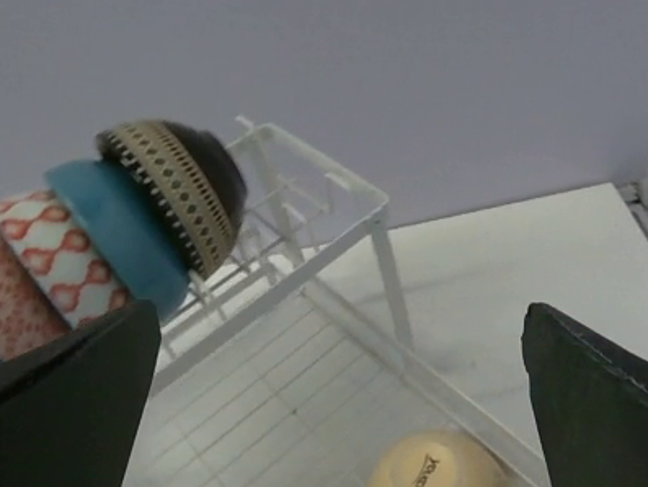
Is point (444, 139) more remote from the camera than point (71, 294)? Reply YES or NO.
YES
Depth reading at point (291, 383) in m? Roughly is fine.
I'd estimate 0.64 metres.
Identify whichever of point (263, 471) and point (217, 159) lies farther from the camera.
Point (263, 471) is more distant.
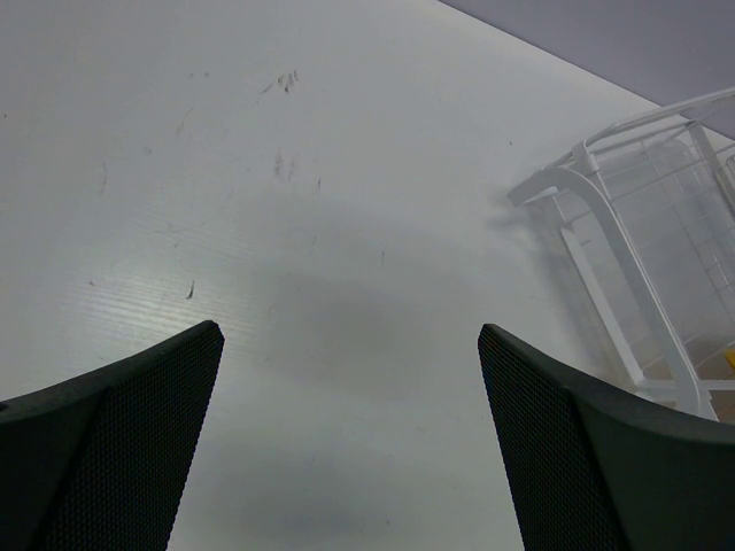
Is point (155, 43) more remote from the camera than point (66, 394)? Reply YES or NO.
YES
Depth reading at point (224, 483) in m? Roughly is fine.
I'd estimate 0.33 metres.
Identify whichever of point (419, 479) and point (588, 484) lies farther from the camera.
Point (419, 479) is more distant.
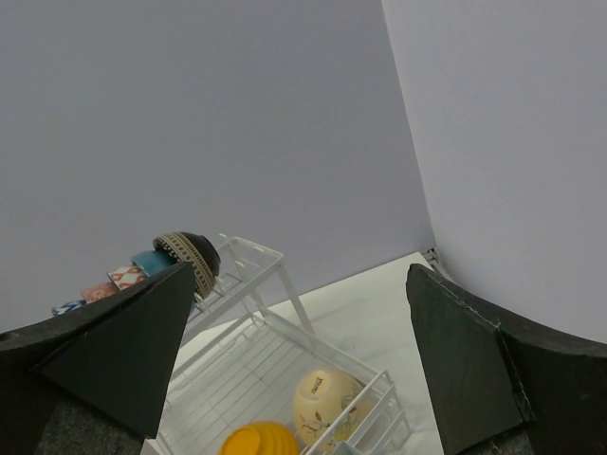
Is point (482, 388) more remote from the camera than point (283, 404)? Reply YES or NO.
NO
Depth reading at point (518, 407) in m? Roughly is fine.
I'd estimate 0.07 metres.
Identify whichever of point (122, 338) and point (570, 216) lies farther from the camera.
Point (570, 216) is more distant.
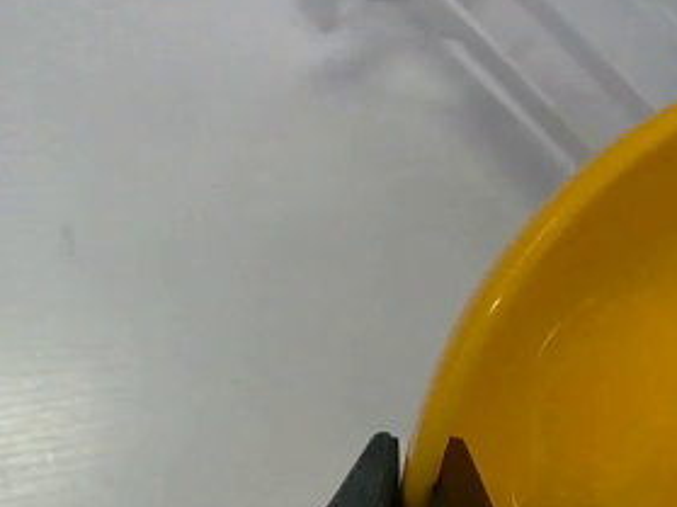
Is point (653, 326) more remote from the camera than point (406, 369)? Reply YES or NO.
NO
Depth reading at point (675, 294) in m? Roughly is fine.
I'd estimate 0.17 metres.
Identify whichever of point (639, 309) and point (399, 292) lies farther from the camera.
Point (399, 292) is more distant.
